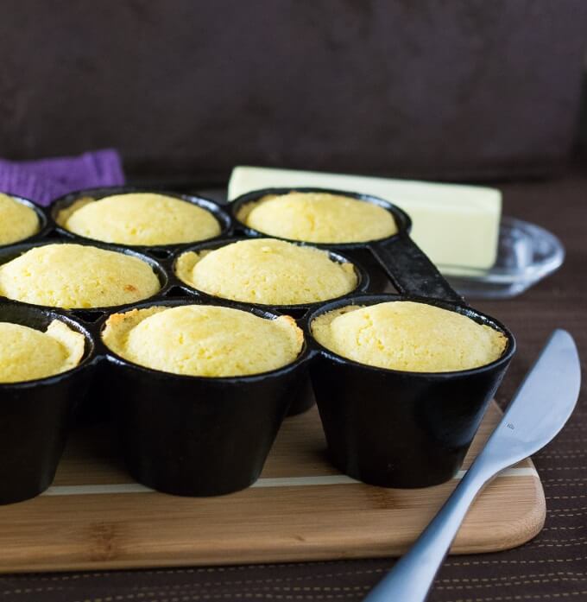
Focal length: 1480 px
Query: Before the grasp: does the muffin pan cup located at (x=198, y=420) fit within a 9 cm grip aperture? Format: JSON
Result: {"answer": true}
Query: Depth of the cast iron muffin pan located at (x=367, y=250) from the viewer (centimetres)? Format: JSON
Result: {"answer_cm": 56.5}
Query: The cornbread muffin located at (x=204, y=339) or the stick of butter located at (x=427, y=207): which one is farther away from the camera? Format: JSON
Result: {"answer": "stick of butter"}
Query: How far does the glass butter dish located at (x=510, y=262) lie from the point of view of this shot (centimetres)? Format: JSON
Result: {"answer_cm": 68.4}
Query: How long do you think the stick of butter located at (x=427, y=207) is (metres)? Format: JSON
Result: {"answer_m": 0.122}
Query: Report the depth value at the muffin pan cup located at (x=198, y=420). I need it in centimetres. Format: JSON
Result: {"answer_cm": 44.5}
